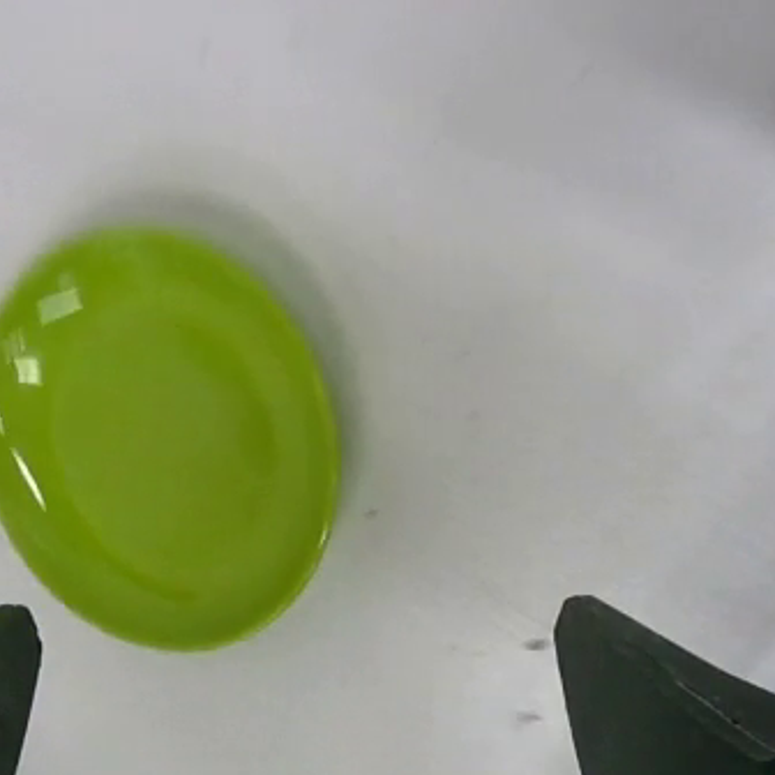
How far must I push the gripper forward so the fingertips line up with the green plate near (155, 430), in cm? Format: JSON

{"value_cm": 14.3}

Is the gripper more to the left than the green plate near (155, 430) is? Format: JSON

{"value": false}

